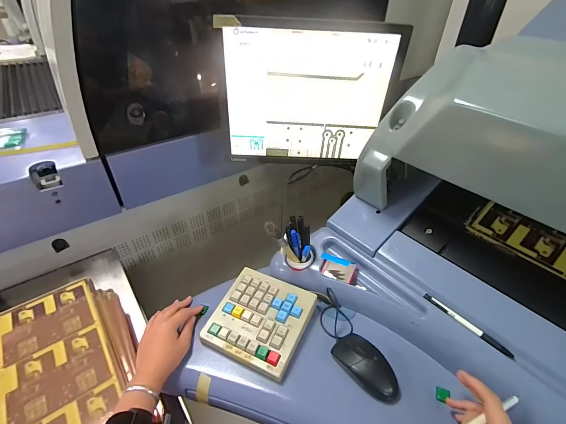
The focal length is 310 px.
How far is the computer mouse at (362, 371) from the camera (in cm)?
48.9
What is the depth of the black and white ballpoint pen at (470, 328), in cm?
48.7
